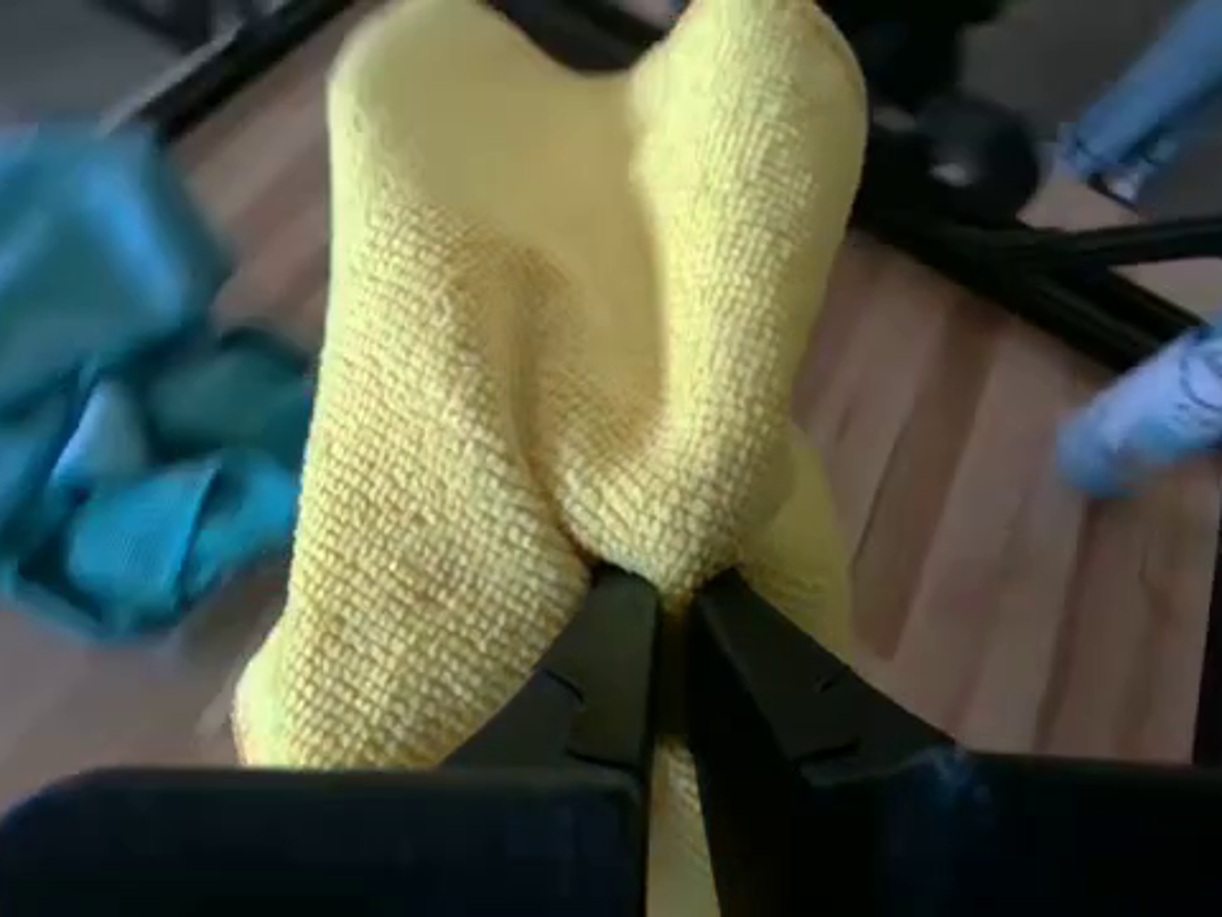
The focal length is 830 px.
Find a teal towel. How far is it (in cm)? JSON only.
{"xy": [42, 436], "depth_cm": 30.1}
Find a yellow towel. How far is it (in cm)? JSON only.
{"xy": [467, 485], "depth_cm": 10.5}
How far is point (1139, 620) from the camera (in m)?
0.51
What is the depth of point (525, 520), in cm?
10.3
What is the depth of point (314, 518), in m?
0.11
